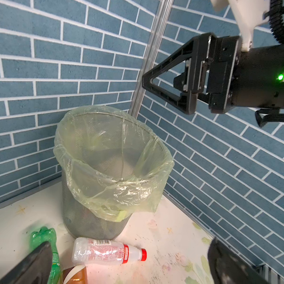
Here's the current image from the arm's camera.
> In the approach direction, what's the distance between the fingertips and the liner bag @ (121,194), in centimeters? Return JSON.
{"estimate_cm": 15.3}
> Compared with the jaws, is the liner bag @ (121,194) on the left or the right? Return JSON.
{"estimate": "left"}
